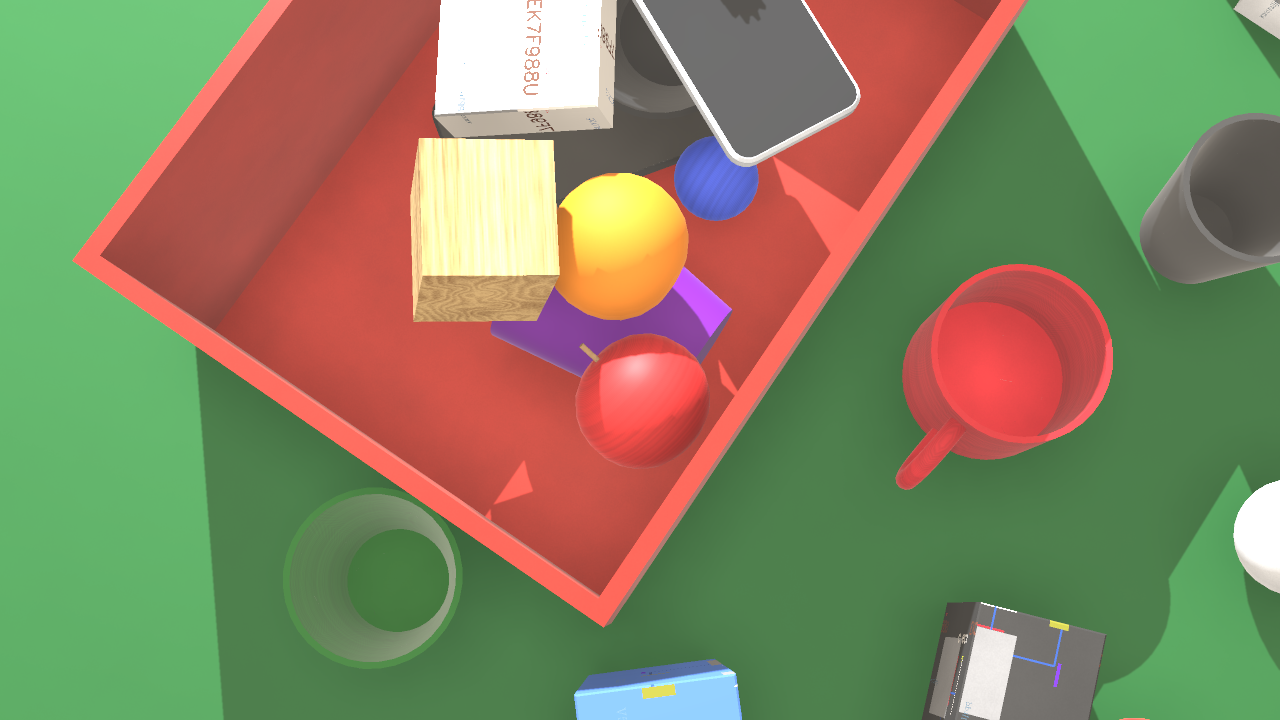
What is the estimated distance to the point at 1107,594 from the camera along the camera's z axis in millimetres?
757

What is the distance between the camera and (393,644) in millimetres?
716

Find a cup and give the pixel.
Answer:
[372, 578]

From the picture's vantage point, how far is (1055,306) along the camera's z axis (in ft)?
2.420

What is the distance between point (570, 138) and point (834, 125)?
0.139m

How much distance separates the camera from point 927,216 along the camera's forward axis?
78.9 cm

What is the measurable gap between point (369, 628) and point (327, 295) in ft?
0.562

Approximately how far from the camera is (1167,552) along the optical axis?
761mm

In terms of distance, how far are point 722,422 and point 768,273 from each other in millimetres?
196

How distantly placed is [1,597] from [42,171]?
8.69 inches

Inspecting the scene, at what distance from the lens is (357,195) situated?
788 millimetres

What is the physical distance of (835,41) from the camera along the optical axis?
2.629 ft

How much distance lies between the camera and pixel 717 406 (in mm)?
770

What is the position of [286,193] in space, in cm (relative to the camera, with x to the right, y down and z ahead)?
(-17.6, -8.3, 75.2)

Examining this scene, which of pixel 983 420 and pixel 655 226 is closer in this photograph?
pixel 655 226

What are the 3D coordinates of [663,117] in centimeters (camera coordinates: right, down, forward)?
(1.1, -11.4, 71.3)

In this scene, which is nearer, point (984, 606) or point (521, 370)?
point (984, 606)

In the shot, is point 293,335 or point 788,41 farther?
point 293,335
